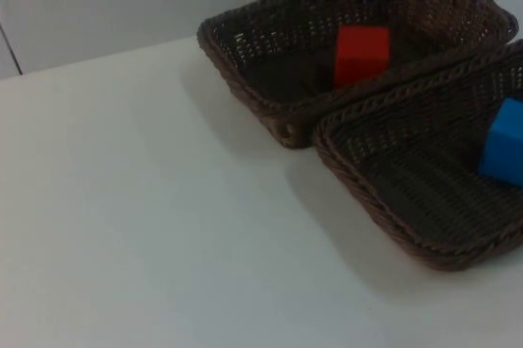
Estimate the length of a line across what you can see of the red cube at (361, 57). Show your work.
True size ≈ 5.0 cm
Edges: (336, 57), (388, 57)
Apparent size = 388 - 336 = 52 px
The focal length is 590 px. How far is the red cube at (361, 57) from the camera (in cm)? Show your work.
Depth = focal length * true size / apparent size = 590 * 5.0 / 52 = 56.7 cm
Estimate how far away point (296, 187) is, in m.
0.56
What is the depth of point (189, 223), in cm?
54.3
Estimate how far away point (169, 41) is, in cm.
74.5
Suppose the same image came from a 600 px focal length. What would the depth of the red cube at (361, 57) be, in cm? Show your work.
Depth = focal length * true size / apparent size = 600 * 5.0 / 52 = 57.7 cm
